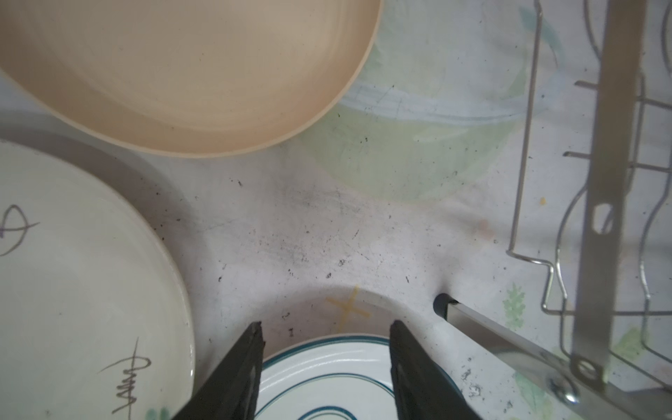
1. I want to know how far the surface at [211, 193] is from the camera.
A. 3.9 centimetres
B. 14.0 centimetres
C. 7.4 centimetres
B
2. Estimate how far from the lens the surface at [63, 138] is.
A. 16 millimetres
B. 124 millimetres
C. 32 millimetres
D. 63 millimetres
B
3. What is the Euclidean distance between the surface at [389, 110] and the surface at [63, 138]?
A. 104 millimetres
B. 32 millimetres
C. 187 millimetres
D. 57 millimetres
C
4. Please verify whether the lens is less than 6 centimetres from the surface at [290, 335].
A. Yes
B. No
B
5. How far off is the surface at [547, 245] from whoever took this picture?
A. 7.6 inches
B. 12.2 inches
A
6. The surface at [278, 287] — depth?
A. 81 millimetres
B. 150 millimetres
B
